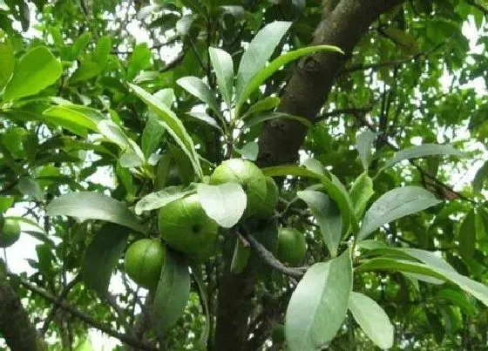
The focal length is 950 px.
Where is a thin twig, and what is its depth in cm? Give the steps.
Location: (272, 258)
Opposite edges: (246, 238), (301, 277)
Apparent size = sqrt((301 - 246)**2 + (277 - 238)**2) = 67 px
Physical size ~ 5.2 cm
Depth = focal length * physical size / apparent size = 950 * 5.2 / 67 = 73.7 cm
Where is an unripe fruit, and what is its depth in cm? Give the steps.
Location: (188, 227)
Opposite edges: (168, 204), (211, 255)
Apparent size = sqrt((211 - 168)**2 + (255 - 204)**2) = 67 px
Physical size ~ 5.2 cm
Depth = focal length * physical size / apparent size = 950 * 5.2 / 67 = 73.7 cm
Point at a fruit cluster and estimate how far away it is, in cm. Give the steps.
Location: (205, 230)
Opposite edges: (125, 259), (278, 193)
Apparent size = sqrt((278 - 125)**2 + (259 - 193)**2) = 167 px
Physical size ~ 13.2 cm
Depth = focal length * physical size / apparent size = 950 * 13.2 / 167 = 75.1 cm
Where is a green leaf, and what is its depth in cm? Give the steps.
Location: (273, 69)
Opposite edges: (237, 94), (335, 46)
Apparent size = sqrt((335 - 237)**2 + (94 - 46)**2) = 109 px
Physical size ~ 9.1 cm
Depth = focal length * physical size / apparent size = 950 * 9.1 / 109 = 79.3 cm
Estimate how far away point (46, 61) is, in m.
0.78
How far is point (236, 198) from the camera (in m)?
0.69
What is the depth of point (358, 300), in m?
0.69
